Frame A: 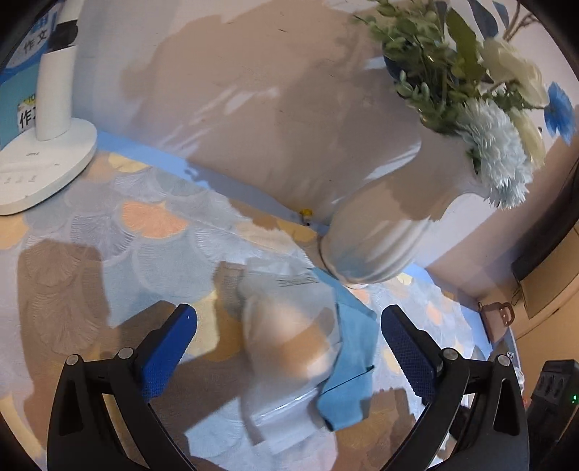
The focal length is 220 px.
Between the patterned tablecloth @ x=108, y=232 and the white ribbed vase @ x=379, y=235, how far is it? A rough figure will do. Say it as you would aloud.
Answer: two hundred six millimetres
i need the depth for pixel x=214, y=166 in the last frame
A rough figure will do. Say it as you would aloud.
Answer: two hundred twenty-seven millimetres
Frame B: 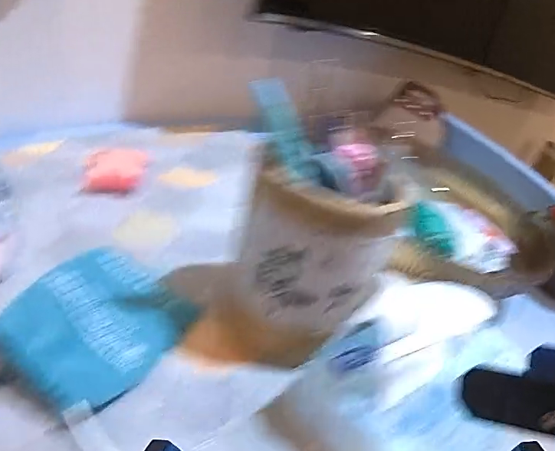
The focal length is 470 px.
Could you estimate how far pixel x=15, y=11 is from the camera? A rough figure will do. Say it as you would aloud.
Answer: four hundred five millimetres
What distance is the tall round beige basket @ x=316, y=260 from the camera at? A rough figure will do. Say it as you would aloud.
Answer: two hundred forty-four millimetres
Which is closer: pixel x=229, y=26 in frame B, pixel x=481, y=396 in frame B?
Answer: pixel x=481, y=396 in frame B
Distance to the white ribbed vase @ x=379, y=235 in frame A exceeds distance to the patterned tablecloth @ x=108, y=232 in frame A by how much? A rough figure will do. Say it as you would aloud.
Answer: forty-eight millimetres
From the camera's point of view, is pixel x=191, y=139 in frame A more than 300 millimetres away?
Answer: nope
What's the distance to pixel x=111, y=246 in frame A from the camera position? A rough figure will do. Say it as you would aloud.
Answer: one hundred sixteen millimetres
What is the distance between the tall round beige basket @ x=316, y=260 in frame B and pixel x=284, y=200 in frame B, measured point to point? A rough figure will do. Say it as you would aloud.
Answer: thirty-six millimetres
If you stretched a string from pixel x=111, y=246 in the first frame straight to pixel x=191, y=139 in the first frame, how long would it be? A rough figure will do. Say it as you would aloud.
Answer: one hundred forty-one millimetres
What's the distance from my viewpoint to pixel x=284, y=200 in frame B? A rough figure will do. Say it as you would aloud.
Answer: two hundred thirty-five millimetres
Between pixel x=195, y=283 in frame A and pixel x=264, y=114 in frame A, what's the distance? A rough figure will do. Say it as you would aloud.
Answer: one hundred sixty-one millimetres
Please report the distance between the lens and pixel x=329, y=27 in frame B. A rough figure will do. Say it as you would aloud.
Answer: five hundred four millimetres
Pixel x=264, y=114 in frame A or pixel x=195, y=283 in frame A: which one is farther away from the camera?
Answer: pixel x=264, y=114 in frame A
